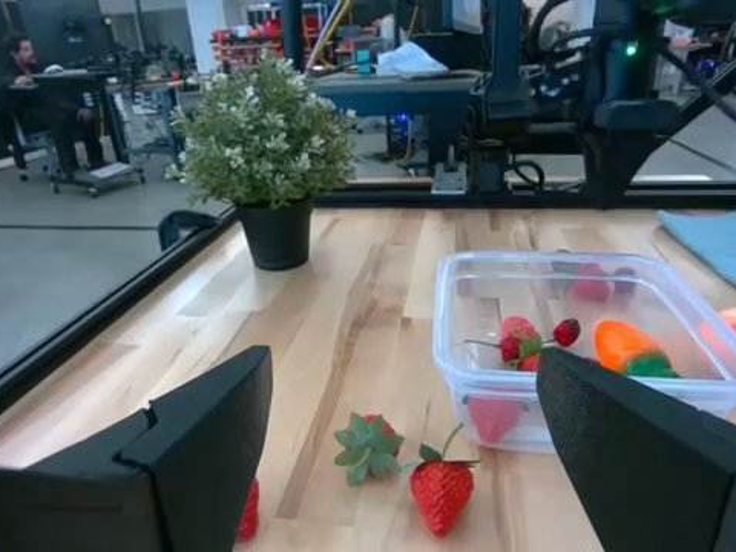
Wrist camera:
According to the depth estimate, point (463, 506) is 10.0 in from the camera.
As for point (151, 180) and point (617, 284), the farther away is point (151, 180).
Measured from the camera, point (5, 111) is 136.1 in away.
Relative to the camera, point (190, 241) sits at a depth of 23.3 in.
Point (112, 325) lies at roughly 18.0 in from the camera.
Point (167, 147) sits 146.3 in from the camera.
